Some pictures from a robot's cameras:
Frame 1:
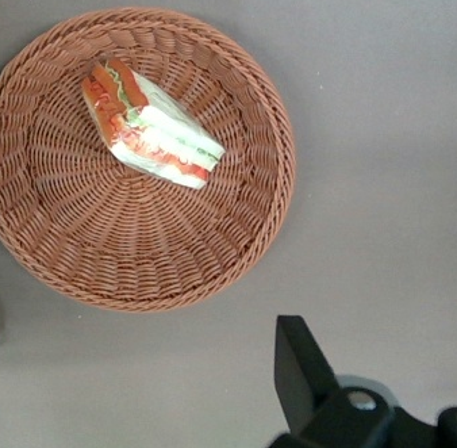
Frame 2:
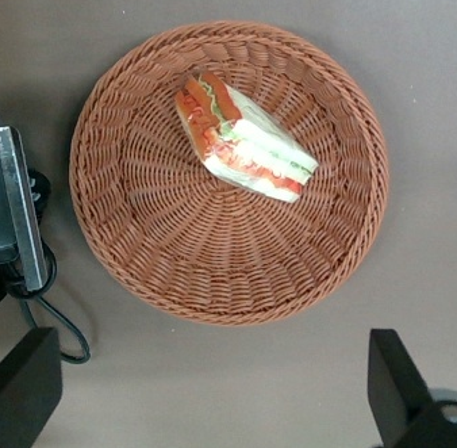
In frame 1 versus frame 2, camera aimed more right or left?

Right.

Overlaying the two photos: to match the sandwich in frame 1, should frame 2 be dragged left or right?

Left.

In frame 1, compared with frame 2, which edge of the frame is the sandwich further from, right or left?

Right.

